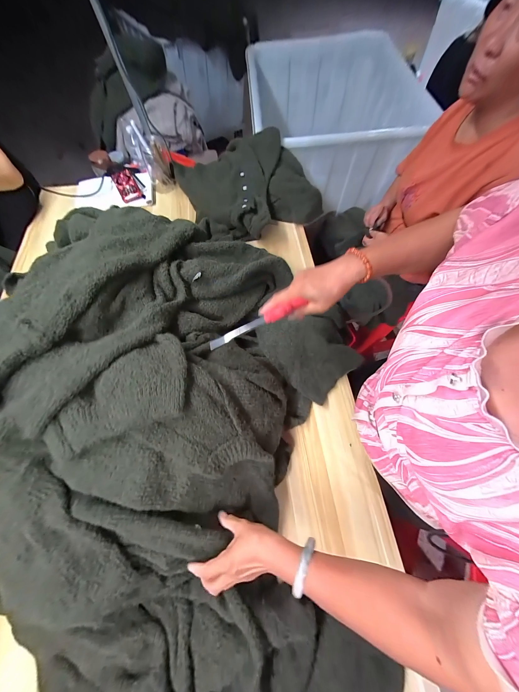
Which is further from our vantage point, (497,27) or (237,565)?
(497,27)

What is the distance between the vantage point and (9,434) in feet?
1.058

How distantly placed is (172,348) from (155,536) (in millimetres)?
294

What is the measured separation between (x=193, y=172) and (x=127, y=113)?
1.674 feet

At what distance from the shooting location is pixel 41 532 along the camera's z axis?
12.85 inches

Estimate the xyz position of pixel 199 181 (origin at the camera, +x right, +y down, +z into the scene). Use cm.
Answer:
(-21.4, -59.2, 80.9)

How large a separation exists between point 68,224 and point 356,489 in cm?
86.6

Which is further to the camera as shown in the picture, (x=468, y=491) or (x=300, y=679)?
(x=300, y=679)

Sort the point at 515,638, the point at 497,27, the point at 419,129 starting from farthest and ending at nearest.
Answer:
the point at 419,129, the point at 497,27, the point at 515,638

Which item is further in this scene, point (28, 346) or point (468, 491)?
point (28, 346)

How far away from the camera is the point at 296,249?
0.807m

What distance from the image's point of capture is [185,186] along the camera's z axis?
0.792 meters

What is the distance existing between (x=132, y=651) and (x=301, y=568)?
0.918ft

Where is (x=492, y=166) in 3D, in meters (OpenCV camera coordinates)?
(0.544, -0.419, 0.530)

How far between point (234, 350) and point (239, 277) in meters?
0.166

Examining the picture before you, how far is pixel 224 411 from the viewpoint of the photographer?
398mm

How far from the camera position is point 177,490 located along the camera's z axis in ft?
1.229

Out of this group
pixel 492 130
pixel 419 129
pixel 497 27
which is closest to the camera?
pixel 497 27

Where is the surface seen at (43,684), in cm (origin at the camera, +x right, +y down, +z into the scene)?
(-37.8, 59.1, 39.7)

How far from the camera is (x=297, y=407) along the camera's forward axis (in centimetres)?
55.5

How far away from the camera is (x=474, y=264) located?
226 millimetres

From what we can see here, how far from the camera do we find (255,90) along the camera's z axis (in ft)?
4.029

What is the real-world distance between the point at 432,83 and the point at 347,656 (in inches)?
97.03
